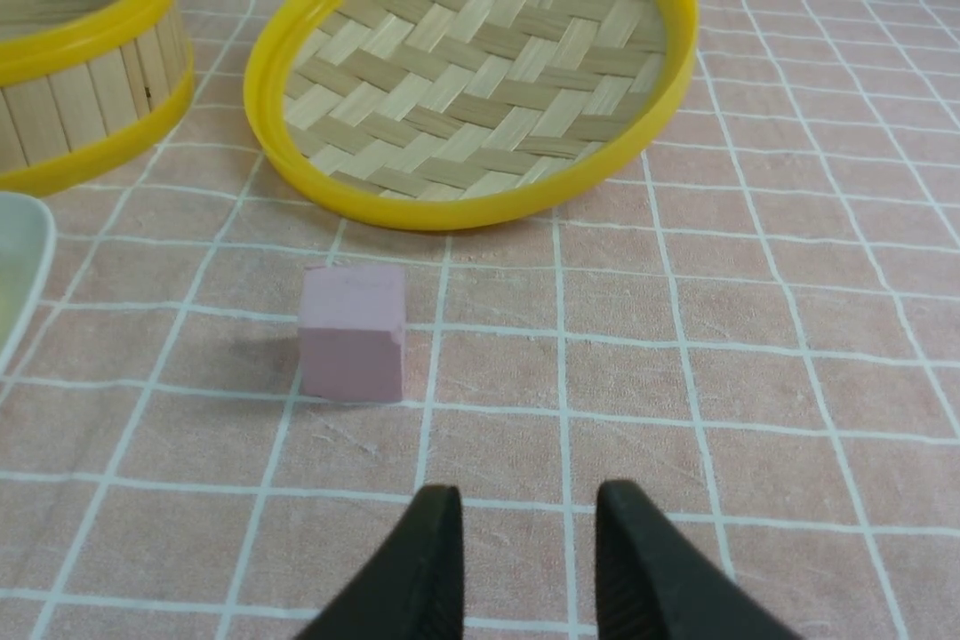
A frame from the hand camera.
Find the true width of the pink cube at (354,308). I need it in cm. 3.4 cm.
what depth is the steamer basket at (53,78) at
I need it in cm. 33.6 cm.
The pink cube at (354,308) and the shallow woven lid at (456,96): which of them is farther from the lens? The shallow woven lid.
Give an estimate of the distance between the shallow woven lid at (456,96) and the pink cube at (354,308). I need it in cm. 18.8 cm.
